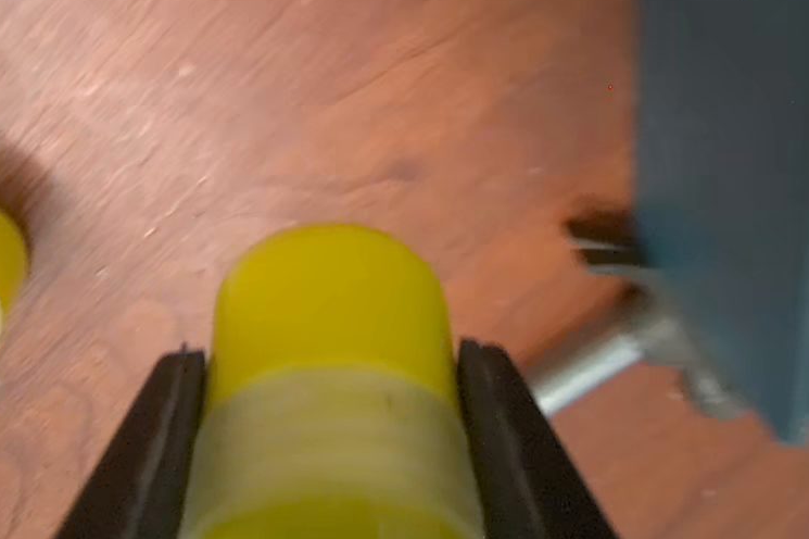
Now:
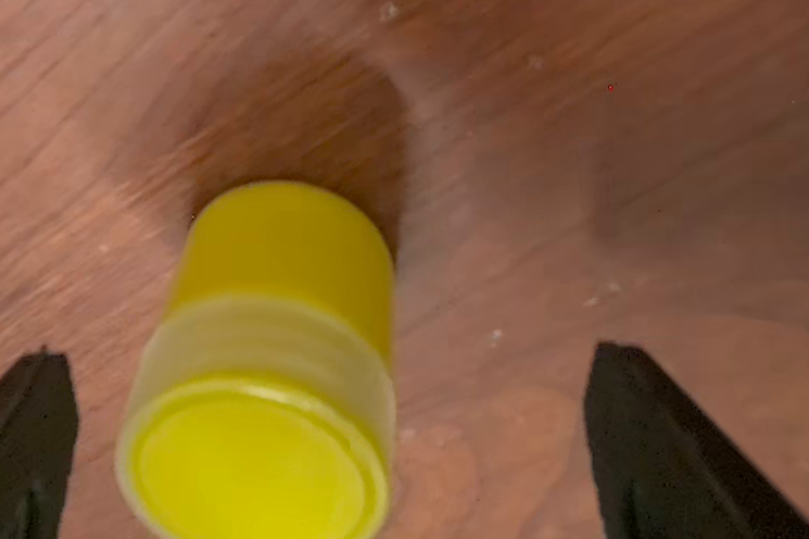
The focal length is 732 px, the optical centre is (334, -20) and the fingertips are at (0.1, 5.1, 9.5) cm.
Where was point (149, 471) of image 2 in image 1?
out of view
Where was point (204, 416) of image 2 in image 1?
out of view
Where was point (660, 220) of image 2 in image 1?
[165, 171]
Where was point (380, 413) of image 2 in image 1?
out of view
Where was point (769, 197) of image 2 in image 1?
[216, 140]
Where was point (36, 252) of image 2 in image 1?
out of view
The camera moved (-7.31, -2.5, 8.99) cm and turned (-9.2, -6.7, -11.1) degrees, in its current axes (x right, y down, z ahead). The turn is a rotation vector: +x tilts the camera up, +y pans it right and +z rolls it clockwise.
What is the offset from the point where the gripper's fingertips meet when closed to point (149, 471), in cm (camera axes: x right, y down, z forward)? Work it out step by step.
In image 1: out of view, so can't triangulate
Depth by eye ≈ 9.3 cm
Right of the camera ≈ -2.3 cm
Down from the camera ≈ 5.8 cm
From the fingertips = (right, down, depth) − fingertips = (-2.3, 5.8, 9.3) − (0.1, 5.1, 9.5) = (-2.4, 0.7, -0.2) cm
Would the fingertips close on that exact spot? maybe
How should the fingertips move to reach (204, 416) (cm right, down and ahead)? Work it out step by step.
In image 1: out of view, so can't triangulate
Depth by eye ≈ 8.8 cm
Right of the camera ≈ -1.6 cm
Down from the camera ≈ 4.9 cm
From the fingertips = (right, down, depth) − fingertips = (-1.6, 4.9, 8.8) − (0.1, 5.1, 9.5) = (-1.7, -0.2, -0.7) cm
Would the fingertips close on that exact spot? yes
